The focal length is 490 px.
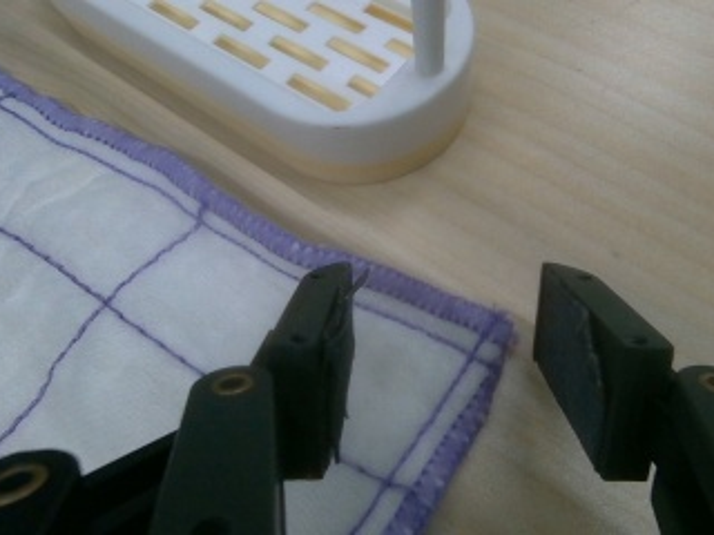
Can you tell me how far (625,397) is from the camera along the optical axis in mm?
67

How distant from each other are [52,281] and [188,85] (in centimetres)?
6.9

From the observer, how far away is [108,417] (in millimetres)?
124

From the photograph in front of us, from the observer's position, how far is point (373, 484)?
108 mm

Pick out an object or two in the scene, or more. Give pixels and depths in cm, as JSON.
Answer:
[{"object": "cloth", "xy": [65, 277], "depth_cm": 14.2}]

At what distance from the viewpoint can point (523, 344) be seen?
0.12m

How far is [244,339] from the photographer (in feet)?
0.42

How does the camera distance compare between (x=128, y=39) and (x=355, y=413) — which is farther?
(x=128, y=39)

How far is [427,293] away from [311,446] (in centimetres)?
6.0

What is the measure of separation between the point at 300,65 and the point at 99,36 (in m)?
0.07

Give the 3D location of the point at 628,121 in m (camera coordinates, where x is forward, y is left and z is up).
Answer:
(0.137, -0.081, 0.044)

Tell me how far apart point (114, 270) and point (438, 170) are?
9.5cm

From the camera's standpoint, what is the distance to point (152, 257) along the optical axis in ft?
0.46

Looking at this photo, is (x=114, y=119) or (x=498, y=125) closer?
(x=498, y=125)

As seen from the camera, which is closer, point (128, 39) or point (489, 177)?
point (489, 177)

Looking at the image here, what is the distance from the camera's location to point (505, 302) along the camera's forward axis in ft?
0.40

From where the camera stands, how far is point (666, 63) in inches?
5.65

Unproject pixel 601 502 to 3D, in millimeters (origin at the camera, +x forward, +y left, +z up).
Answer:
(99, -52, -51)
